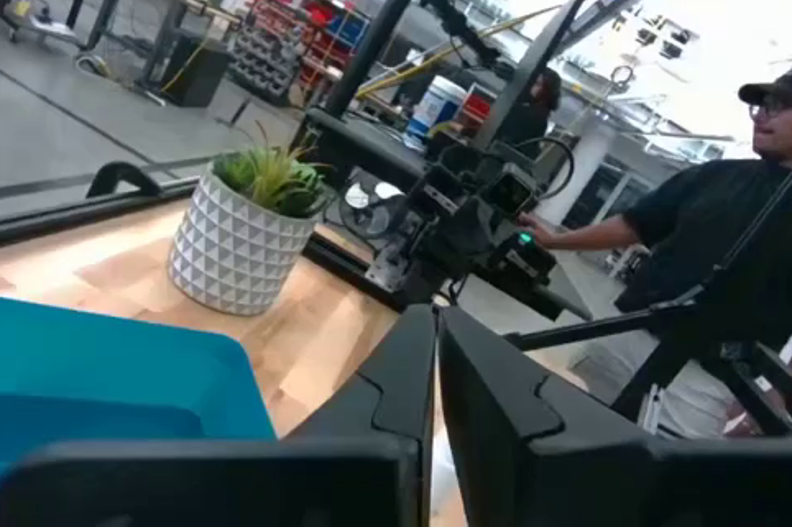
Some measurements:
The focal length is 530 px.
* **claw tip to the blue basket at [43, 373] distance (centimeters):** 37
